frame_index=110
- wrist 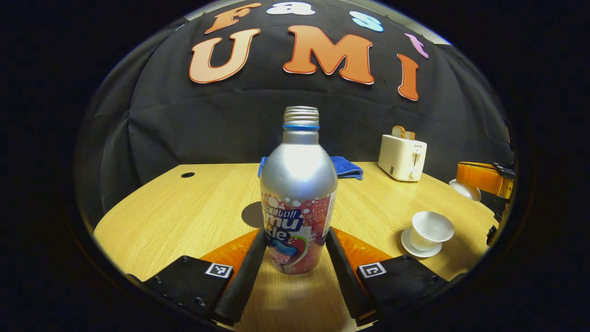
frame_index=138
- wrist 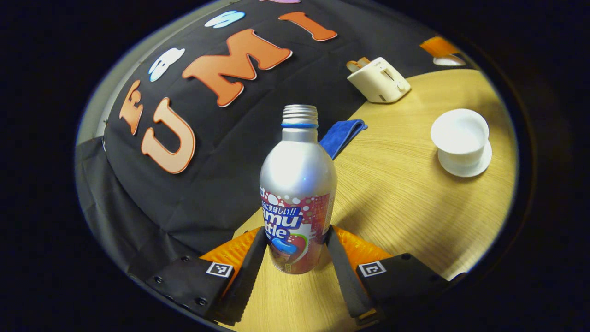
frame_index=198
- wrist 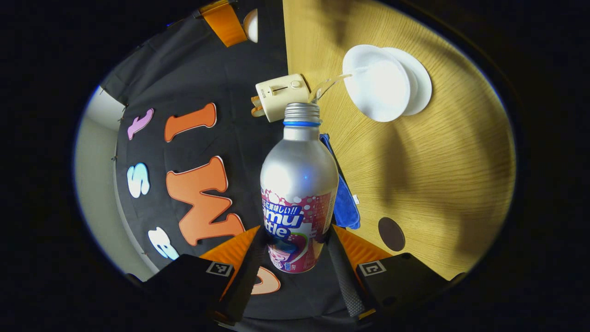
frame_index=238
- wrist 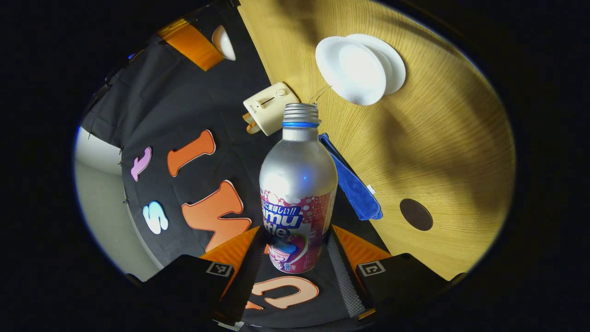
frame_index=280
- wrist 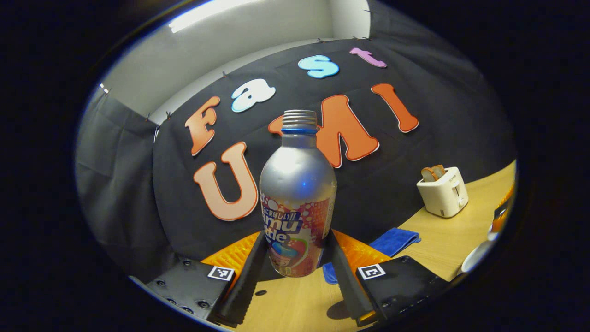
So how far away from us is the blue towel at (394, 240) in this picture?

36.0cm

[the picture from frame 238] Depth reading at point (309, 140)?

9.9cm

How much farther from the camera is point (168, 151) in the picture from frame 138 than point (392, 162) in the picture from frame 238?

22.9cm

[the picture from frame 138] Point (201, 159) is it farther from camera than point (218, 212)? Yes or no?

no

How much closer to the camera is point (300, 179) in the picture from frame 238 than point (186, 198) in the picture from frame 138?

42.5cm

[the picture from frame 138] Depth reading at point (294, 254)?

10.7cm

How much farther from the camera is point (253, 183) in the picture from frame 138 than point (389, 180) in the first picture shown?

13.5cm

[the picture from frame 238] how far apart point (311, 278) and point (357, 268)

54.9cm

